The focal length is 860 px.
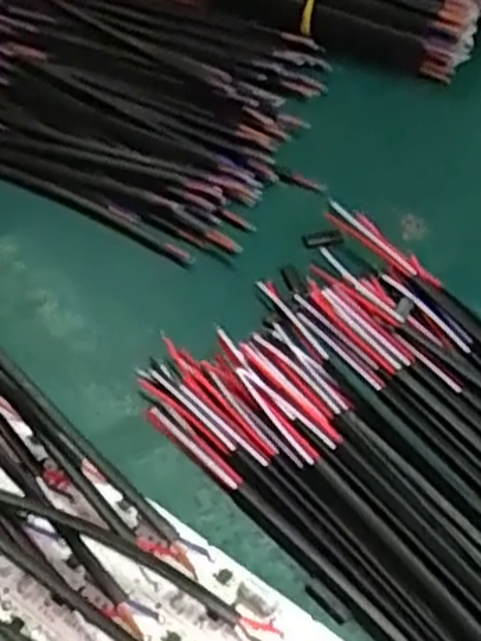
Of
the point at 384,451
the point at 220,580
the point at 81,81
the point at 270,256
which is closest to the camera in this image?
the point at 220,580

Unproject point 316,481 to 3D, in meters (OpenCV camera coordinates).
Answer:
(0.025, 0.053, 0.277)

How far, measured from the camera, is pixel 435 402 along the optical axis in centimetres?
29.9

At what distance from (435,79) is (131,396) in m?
0.209

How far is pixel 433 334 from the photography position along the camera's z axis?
0.315 meters

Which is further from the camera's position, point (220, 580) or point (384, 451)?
point (384, 451)

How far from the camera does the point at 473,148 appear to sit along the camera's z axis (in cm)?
38.4

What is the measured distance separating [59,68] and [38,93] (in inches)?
0.68

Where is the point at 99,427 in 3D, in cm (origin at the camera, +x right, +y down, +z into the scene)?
(-4.9, 3.7, 29.3)

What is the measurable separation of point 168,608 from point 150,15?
10.99 inches

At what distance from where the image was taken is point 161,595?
0.257 m

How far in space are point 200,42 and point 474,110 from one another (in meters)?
0.128

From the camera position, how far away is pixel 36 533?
263 millimetres

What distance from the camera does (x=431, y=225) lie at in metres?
0.355

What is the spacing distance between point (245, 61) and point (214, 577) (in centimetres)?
23.7

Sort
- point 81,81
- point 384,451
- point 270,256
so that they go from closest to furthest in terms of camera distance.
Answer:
1. point 384,451
2. point 270,256
3. point 81,81

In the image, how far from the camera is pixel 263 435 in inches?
11.21

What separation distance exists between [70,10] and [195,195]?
5.33 inches

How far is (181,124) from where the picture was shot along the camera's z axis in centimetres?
37.1

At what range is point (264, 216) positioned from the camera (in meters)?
0.353

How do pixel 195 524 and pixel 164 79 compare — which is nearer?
pixel 195 524

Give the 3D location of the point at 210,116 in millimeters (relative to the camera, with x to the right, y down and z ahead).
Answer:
(-13, -85, 372)

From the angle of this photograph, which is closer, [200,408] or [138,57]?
[200,408]
